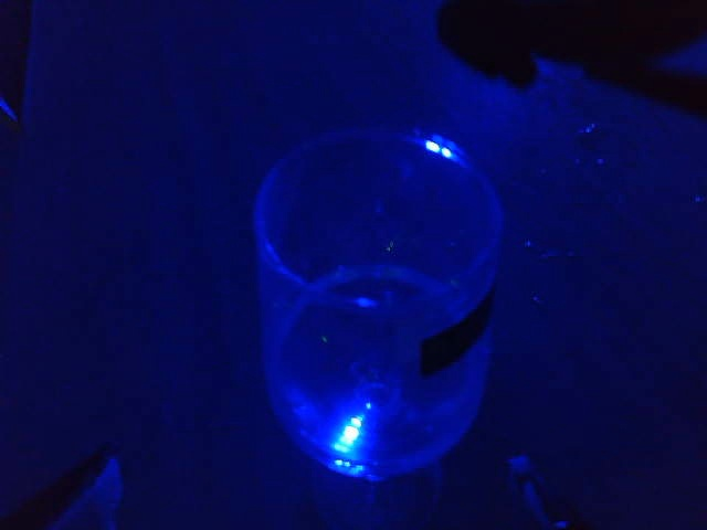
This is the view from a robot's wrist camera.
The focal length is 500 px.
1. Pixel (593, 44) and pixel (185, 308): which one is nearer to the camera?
pixel (185, 308)
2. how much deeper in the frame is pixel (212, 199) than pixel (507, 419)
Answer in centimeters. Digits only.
13.1
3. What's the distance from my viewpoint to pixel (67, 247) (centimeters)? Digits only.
41.6
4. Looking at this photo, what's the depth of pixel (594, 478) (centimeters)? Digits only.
28.8
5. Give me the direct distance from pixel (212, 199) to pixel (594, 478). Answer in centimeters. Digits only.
35.5
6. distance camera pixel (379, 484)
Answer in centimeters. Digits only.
29.1
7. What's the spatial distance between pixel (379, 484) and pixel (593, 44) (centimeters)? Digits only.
52.1
